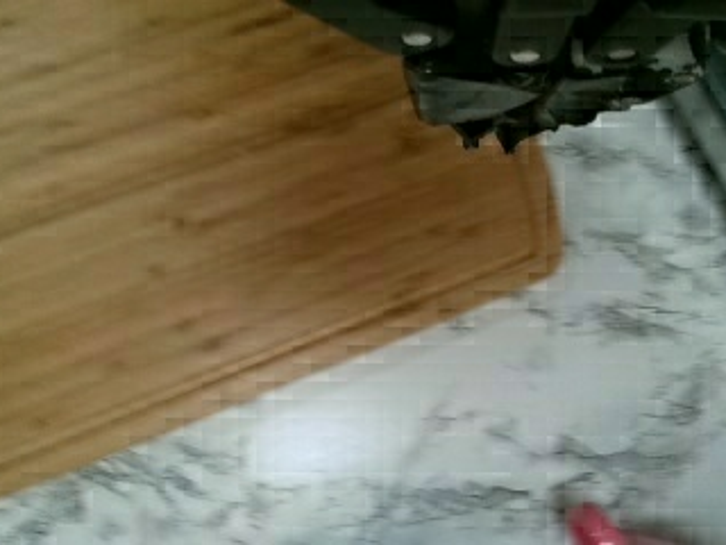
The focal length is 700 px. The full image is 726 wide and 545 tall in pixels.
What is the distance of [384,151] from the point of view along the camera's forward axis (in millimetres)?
416

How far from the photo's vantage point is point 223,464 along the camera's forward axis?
39.7cm

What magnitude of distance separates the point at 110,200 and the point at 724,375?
38.2 centimetres

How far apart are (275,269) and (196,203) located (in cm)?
6.0

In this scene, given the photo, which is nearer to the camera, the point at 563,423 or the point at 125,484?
the point at 125,484

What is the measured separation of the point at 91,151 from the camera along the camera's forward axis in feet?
1.330

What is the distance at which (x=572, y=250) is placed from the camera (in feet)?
1.421

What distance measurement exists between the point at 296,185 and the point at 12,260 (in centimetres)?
16.3

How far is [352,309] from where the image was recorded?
15.76 inches

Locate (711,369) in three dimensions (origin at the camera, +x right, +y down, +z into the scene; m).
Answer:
(0.213, 0.059, 0.430)

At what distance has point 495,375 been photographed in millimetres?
418

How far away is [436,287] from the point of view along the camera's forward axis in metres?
0.406

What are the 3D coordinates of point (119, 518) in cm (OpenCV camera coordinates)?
(-13.4, 13.6, 38.9)

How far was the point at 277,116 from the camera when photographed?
41.5cm

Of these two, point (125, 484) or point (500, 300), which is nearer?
point (125, 484)

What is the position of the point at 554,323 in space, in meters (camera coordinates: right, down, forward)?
(0.116, 0.031, 0.425)

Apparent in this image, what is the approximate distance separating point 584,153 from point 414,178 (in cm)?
11.6

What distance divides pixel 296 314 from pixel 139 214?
0.106m

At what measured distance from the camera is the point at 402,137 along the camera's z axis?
0.419m

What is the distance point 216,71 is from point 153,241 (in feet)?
0.357
